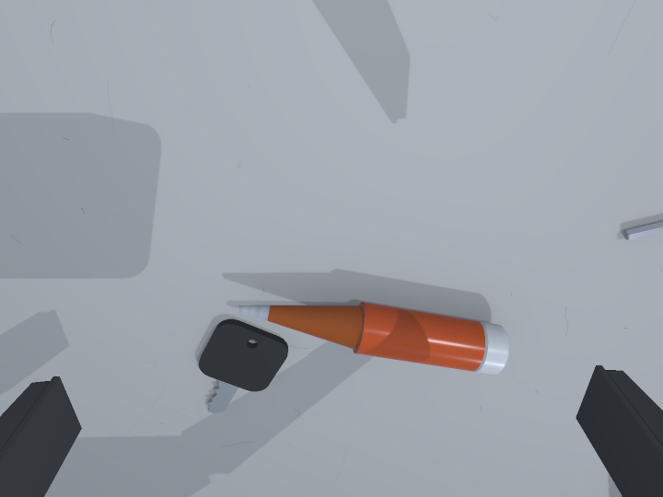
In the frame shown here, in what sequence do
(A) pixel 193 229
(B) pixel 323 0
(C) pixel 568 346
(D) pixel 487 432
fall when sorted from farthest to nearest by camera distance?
(D) pixel 487 432 → (C) pixel 568 346 → (A) pixel 193 229 → (B) pixel 323 0

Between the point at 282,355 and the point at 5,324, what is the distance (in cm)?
9.8

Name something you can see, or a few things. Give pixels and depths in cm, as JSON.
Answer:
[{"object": "marker", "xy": [398, 333], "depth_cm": 14.2}, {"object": "key", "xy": [240, 360], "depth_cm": 16.4}]

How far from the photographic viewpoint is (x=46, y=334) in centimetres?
16.0

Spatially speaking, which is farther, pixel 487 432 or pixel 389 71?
pixel 487 432

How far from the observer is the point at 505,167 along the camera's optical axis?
0.431 ft

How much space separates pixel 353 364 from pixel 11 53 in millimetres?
141

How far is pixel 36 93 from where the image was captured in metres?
0.12

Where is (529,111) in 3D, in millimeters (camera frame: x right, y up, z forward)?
(54, 38, 124)

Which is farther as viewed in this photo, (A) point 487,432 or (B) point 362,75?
(A) point 487,432

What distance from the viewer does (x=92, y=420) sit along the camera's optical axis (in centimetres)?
18.3

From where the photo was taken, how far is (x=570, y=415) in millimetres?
185

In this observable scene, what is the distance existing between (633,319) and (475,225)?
0.07m

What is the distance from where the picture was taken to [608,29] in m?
0.11

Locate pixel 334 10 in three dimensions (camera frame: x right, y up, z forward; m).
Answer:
(0.001, 0.059, 0.111)

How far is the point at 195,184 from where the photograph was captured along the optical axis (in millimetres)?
133

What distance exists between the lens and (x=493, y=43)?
115 mm

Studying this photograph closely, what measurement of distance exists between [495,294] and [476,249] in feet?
0.07
